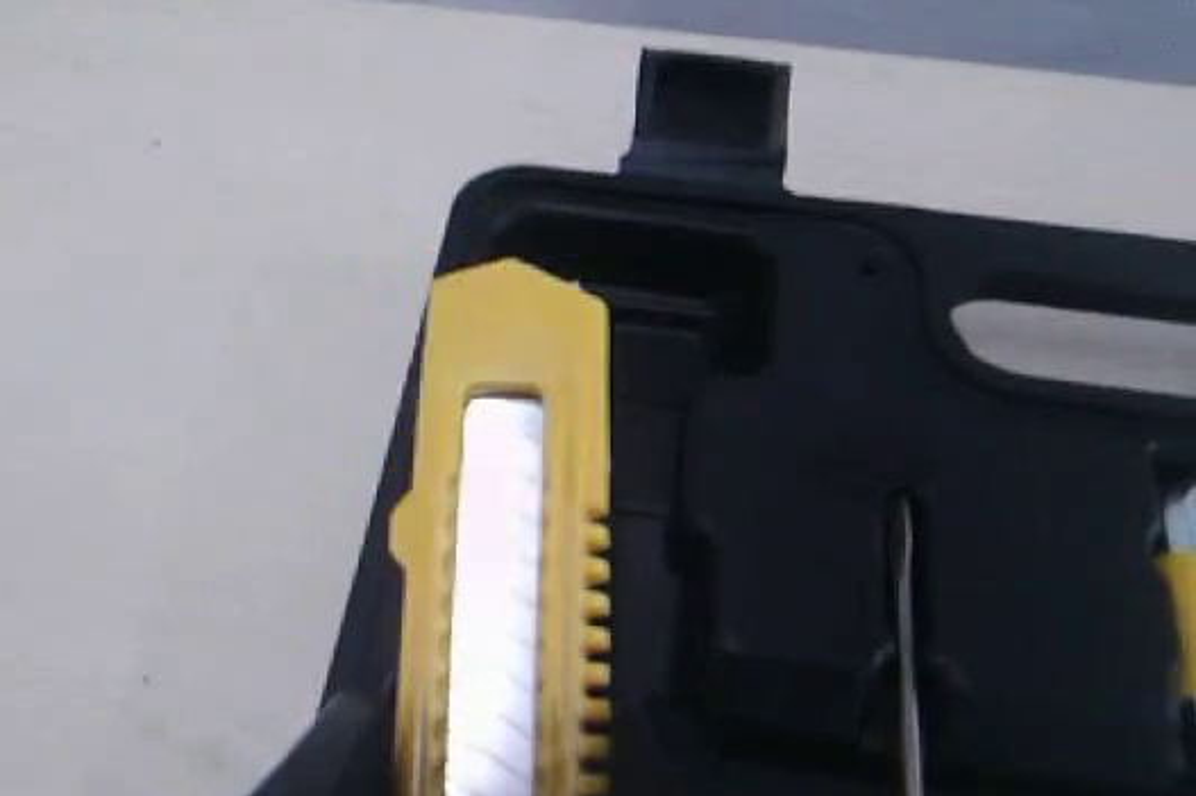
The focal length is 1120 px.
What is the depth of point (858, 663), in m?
0.16
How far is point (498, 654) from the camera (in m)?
0.12
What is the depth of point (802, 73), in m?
0.29
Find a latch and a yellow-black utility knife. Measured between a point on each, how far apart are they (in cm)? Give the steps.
Latch: pixel (716, 103), depth: about 23.0 cm
Yellow-black utility knife: pixel (504, 681), depth: about 11.4 cm
Offset in the image plane: about 11.0 cm
Depth offset = 23.0 - 11.4 = 11.6 cm
Straight-line distance = sqrt(offset in the image plane^2 + depth offset^2) = sqrt(11.0^2 + 11.6^2) = 16.0 cm
